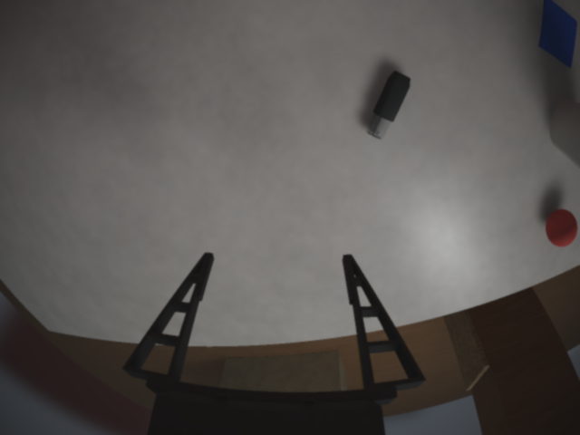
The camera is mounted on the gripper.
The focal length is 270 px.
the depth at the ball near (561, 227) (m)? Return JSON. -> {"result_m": 0.18}
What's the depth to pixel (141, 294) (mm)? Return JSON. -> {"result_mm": 313}
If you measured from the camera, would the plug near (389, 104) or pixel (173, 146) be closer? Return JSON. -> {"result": "plug near (389, 104)"}
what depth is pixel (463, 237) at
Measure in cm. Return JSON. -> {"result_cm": 23}
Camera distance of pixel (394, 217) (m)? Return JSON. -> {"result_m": 0.22}
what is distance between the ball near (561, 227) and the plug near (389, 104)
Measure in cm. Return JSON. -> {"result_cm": 24}
